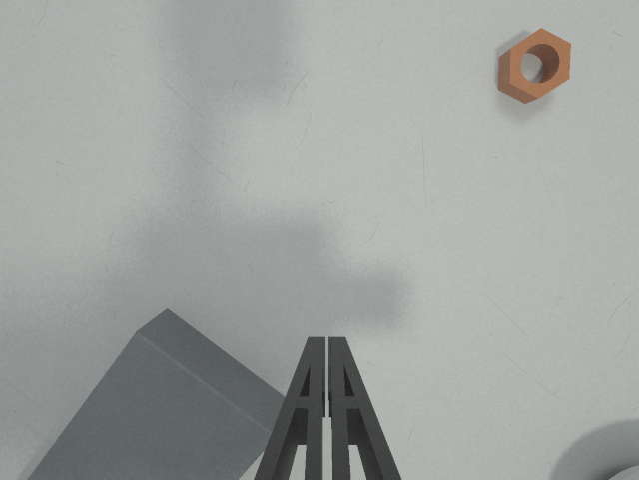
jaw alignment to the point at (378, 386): 23 millimetres right and 58 millimetres down
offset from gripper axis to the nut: 76 millimetres right and 66 millimetres up
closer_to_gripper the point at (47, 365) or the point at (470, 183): The point at (470, 183)
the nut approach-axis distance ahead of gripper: 71 millimetres
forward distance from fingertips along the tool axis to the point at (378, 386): 41 millimetres
